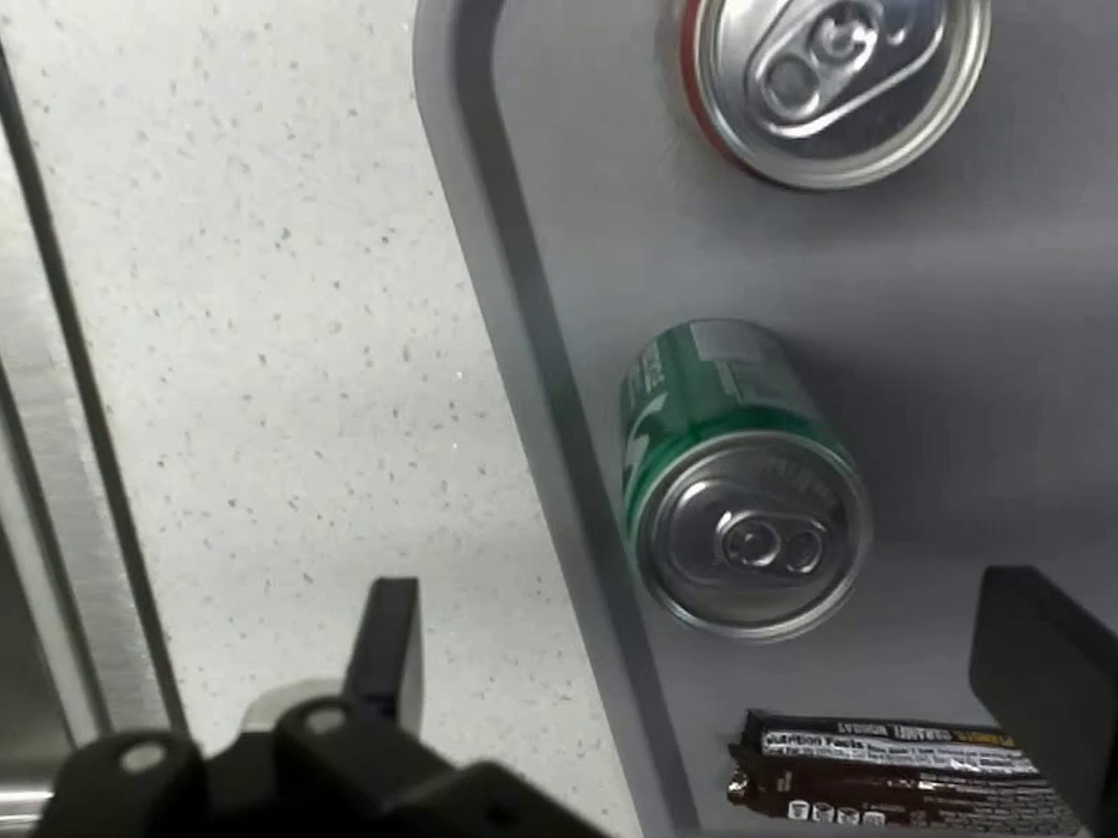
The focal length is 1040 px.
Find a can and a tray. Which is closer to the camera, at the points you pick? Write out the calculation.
Can: pixel (743, 491), depth ≈ 23.0 cm
Tray: pixel (1082, 312), depth ≈ 31.5 cm
Depths: 23.0 < 31.5
Closer to the camera: can
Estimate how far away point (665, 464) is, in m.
0.232
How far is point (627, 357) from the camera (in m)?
0.332
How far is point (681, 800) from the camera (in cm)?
39.8
